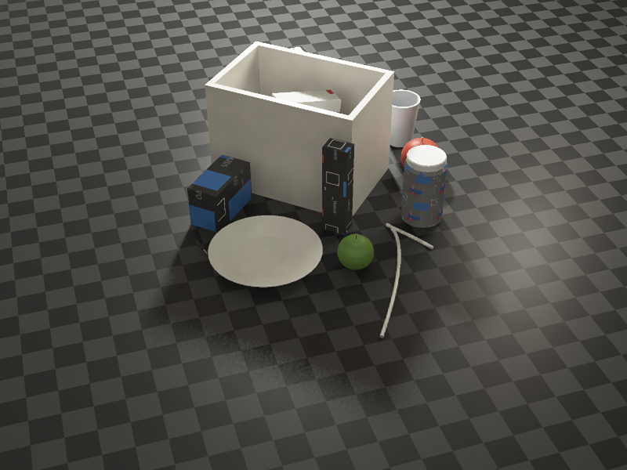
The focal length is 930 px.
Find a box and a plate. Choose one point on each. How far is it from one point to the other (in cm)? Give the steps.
Box: pixel (219, 193), depth: about 169.4 cm
Plate: pixel (265, 251), depth: about 168.8 cm
Gap in the image plane: about 13.4 cm
Depth gap = 169.4 - 168.8 = 0.6 cm
Straight-line distance = sqrt(gap in the image plane^2 + depth gap^2) = sqrt(13.4^2 + 0.6^2) = 13.4 cm
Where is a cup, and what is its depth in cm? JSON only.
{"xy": [404, 117], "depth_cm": 191.6}
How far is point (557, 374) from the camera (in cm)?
145.1
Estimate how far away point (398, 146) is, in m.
1.97
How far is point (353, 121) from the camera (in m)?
1.64
